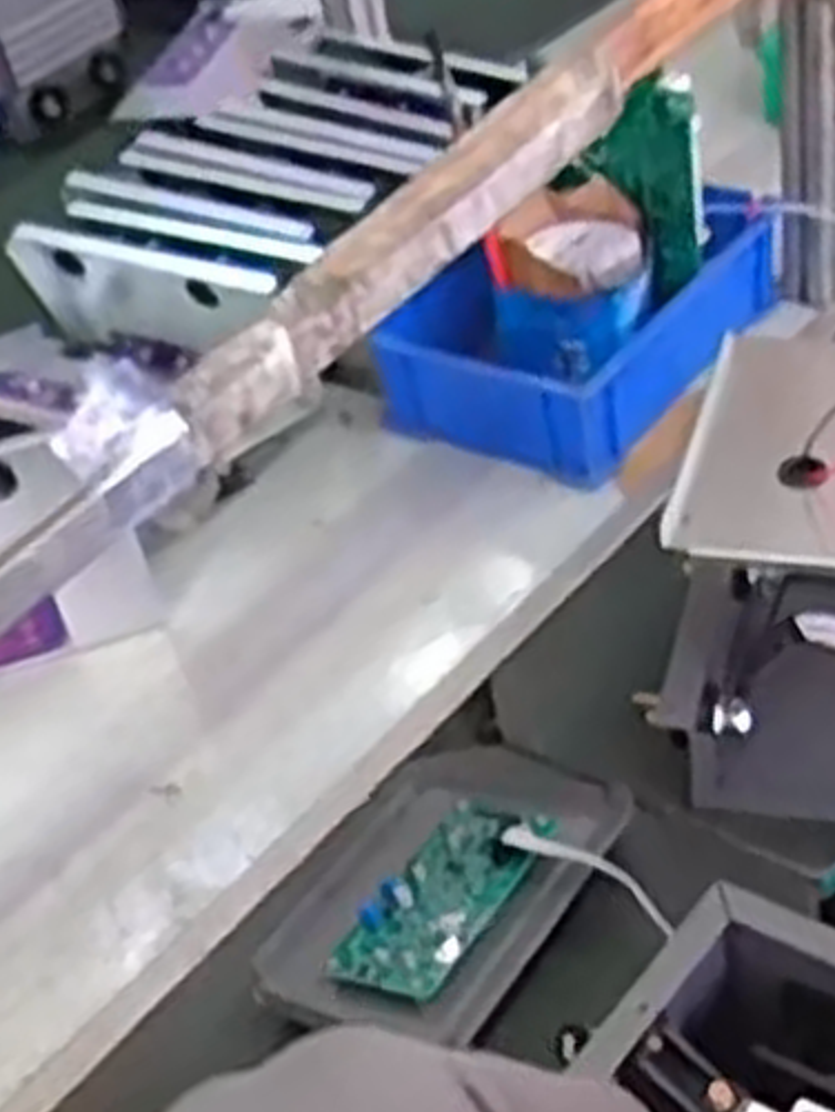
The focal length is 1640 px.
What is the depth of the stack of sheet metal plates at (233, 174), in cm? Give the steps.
Opposite edges: (71, 345), (417, 45)
Actual size ≈ 37.5 cm
Apparent size = sqrt((417 - 71)^2 + (345 - 45)^2) = 458 px
Distance from the camera = focal length * actual size / apparent size = 1640 * 37.5 / 458 = 134.3 cm
